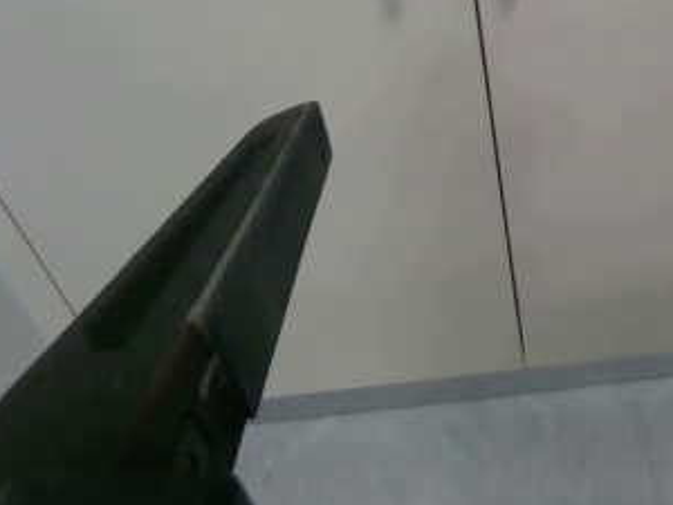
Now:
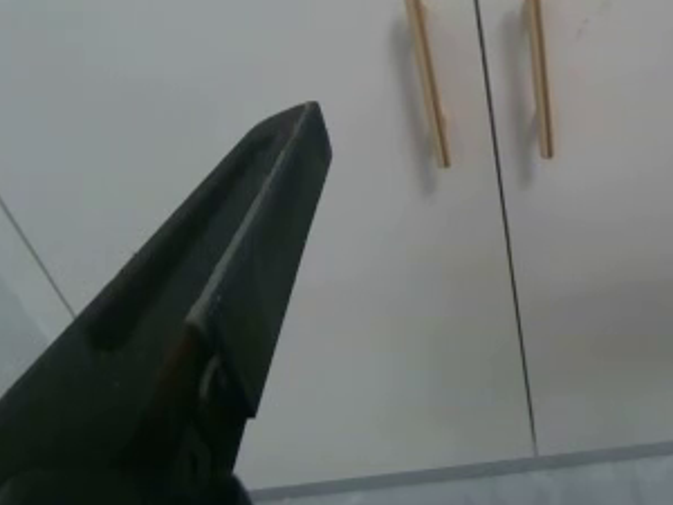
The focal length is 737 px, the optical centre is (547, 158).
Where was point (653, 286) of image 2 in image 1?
[655, 149]
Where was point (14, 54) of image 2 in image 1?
out of view
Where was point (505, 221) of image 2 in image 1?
[484, 57]
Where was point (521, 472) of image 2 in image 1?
[509, 395]
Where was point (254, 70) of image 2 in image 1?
out of view
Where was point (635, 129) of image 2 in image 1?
out of view
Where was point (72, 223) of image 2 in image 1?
out of view
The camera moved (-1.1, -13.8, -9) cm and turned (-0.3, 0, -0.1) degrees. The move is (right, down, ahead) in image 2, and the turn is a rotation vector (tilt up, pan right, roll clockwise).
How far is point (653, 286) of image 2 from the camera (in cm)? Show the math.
In image 1: (655, 149)
Lens distortion: small
With the camera's turn undone = (655, 149) rotated by (0.3, 0, 0.1) degrees = (655, 145)
Disparity in y = 145 - 286 = -141 px
Pixels from centre = 145 - 158 = -13 px
Depth = (focal length * move down - pixels from centre * move ahead) / disparity = (737 * (-13.8) - (-13) * (-9)) / (-141) = (-10170.6 - 117) / (-141) = -10287.6 / (-141) = 73.0 cm
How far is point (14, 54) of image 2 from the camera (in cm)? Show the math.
In image 1: out of view, so can't triangulate
Depth ~ 52.9 cm
